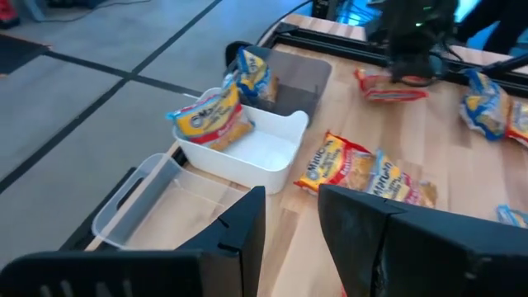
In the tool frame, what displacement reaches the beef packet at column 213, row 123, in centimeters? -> 10.1 left, then 5.3 down, then 34.2 forward
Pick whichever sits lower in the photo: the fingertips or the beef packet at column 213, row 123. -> the fingertips
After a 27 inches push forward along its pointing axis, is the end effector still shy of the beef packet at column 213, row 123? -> no
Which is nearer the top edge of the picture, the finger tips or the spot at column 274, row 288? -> the finger tips
